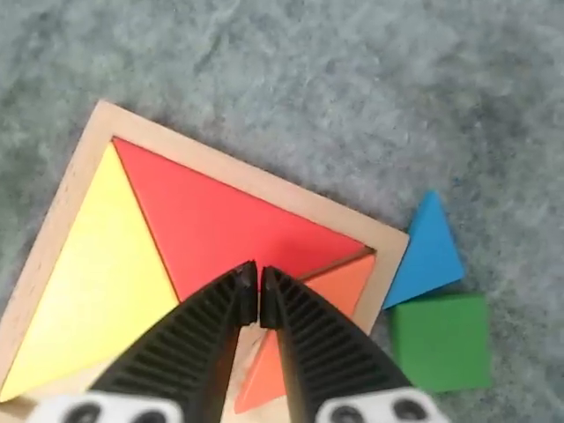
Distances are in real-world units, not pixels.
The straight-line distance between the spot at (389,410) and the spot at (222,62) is 0.128 meters.
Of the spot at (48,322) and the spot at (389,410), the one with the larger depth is the spot at (48,322).
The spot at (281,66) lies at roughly 0.153 meters from the camera.
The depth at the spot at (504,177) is 0.160 meters.
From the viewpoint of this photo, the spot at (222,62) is 0.152 meters away.
